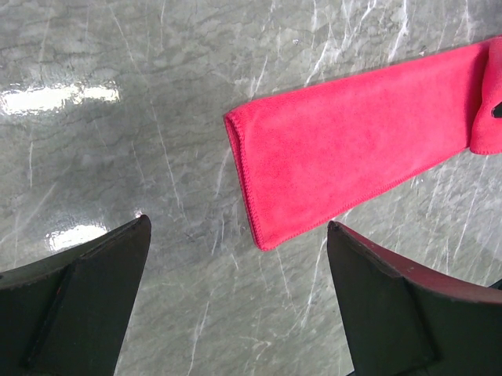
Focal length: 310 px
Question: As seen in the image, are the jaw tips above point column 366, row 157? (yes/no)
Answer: No.

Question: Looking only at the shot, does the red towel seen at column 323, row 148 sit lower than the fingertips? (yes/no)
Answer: No.

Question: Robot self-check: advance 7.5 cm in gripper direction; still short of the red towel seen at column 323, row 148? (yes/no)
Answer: Yes.

